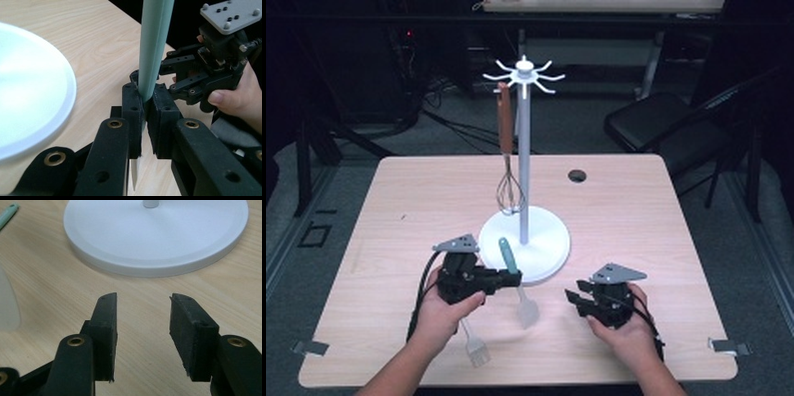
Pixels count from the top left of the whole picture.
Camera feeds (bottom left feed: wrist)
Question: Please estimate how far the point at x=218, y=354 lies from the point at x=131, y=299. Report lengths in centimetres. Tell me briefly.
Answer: distance from the point at x=218, y=354 to the point at x=131, y=299 is roughly 11.0 cm

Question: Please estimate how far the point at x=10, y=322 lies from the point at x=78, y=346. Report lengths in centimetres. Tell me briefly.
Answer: distance from the point at x=10, y=322 to the point at x=78, y=346 is roughly 11.7 cm

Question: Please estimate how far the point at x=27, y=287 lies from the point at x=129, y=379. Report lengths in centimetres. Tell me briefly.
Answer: distance from the point at x=27, y=287 to the point at x=129, y=379 is roughly 13.1 cm

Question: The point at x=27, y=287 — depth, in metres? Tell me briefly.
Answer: The range from the camera to the point at x=27, y=287 is 0.192 m.

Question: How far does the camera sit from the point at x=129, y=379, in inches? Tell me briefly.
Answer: In camera coordinates, the point at x=129, y=379 has a depth of 5.4 in.

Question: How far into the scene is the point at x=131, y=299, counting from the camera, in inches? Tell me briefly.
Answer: Measured from the camera, the point at x=131, y=299 is 6.9 in away.

